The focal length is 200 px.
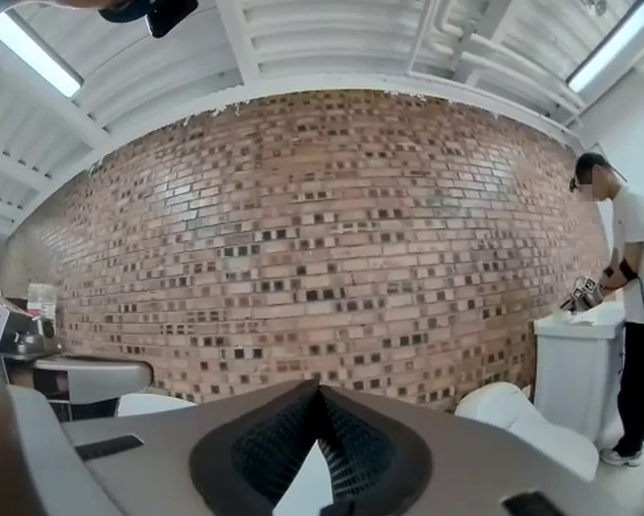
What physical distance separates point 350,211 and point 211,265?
0.753m

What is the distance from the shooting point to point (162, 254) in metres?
0.950

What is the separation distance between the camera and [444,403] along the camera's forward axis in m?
0.766

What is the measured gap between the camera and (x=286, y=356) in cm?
83.3

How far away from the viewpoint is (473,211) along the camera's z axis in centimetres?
100.7

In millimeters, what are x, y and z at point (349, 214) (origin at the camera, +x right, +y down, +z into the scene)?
(135, -219, 991)

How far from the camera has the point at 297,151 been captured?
1082 millimetres

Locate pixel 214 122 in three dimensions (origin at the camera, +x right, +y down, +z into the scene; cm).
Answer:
(-73.3, -95.9, 116.6)

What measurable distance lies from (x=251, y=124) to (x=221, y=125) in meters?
0.217

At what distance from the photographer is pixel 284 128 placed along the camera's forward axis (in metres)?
1.129

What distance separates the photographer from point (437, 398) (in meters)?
0.775

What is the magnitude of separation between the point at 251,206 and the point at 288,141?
18.21 inches

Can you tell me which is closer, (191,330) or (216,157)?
(191,330)

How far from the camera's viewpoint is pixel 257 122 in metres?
1.147

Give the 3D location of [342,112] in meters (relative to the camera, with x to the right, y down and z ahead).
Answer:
(0.136, -0.945, 1.162)

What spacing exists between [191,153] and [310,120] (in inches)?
31.23

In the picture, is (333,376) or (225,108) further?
(225,108)

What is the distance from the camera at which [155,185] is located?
1062 millimetres

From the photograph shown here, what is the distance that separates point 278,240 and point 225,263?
290mm

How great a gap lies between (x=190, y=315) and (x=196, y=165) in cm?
90.4

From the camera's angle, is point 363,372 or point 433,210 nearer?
point 363,372
